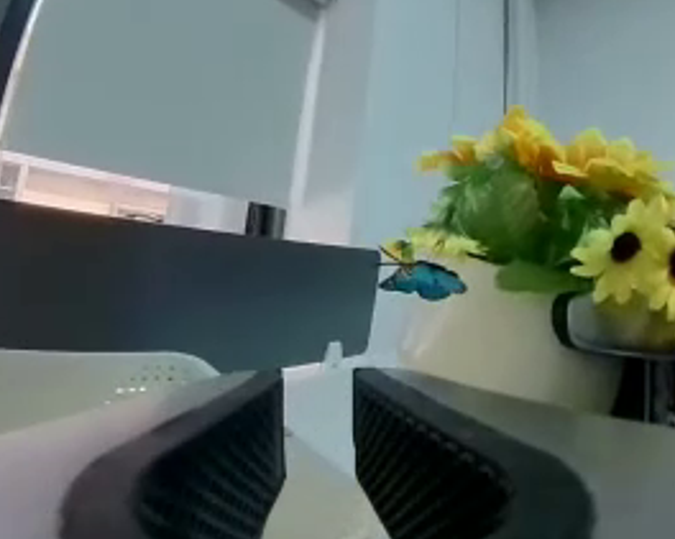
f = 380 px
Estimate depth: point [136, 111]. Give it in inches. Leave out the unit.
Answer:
25.4
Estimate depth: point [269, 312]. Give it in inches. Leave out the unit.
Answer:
25.9
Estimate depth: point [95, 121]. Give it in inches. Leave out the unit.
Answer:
23.4
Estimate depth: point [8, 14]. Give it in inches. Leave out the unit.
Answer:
16.7
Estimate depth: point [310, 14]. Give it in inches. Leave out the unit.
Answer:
35.8
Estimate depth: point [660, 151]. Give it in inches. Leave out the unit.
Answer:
56.1
